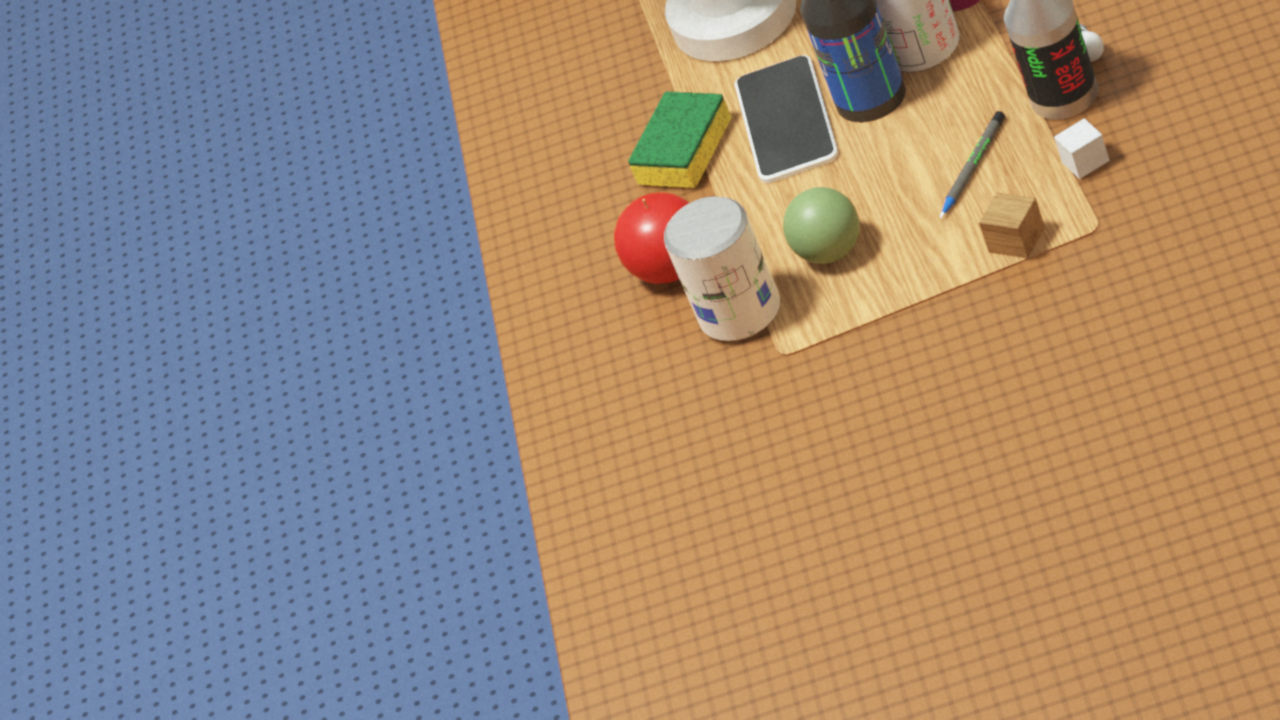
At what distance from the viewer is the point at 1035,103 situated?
302.7 cm

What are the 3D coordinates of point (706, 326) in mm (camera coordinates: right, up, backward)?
(57, 29, -2956)

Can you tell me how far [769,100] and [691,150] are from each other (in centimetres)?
10.1

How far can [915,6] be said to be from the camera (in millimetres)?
3072

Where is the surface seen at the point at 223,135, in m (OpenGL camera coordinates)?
(-0.590, 0.318, -4.858)

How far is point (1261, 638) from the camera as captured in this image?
2.564 m

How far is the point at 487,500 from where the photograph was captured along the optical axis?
4.183m

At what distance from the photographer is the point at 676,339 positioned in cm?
298.8

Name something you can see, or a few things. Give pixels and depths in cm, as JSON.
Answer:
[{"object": "can", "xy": [722, 268], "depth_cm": 289.5}, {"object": "cube", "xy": [1012, 225], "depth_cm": 289.6}]

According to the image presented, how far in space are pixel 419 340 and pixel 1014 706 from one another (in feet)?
6.366

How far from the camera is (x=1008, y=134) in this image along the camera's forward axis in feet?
9.949

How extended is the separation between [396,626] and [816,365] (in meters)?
1.291

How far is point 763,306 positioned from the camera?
2941 mm

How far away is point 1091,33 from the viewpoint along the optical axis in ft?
10.026

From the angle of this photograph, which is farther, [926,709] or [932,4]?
[932,4]

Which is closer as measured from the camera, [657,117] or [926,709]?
[926,709]

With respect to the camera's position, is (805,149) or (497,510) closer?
(805,149)

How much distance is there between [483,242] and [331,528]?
3.762 feet
